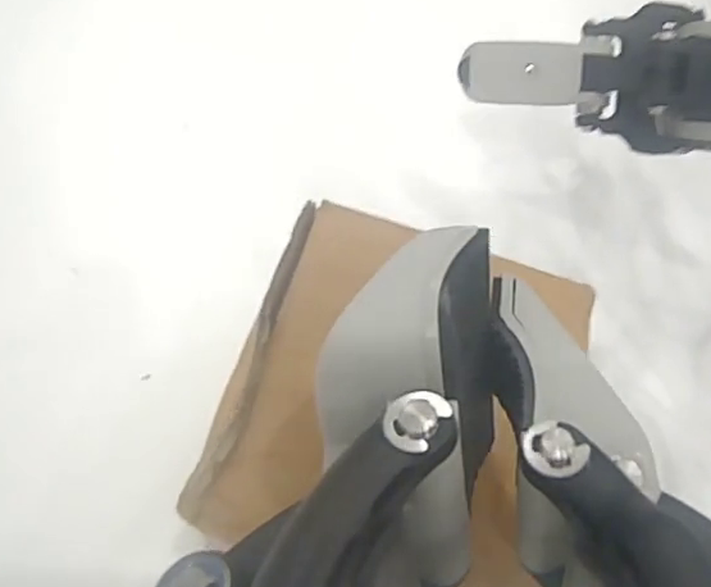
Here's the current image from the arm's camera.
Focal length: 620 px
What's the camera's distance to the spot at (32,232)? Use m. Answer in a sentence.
Seen from the camera, the spot at (32,232) lies at a depth of 0.243 m.
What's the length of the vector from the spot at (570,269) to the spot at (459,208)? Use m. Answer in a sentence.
A straight line from the spot at (570,269) to the spot at (459,208) would be 0.058 m long.
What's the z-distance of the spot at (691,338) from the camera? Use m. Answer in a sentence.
Along the camera's viewing axis, the spot at (691,338) is 0.259 m out.
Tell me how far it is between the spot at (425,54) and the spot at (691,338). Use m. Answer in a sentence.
The vector from the spot at (425,54) to the spot at (691,338) has a length of 0.200 m.
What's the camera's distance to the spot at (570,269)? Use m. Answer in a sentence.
Measured from the camera, the spot at (570,269) is 0.268 m away.
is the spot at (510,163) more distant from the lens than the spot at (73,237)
yes
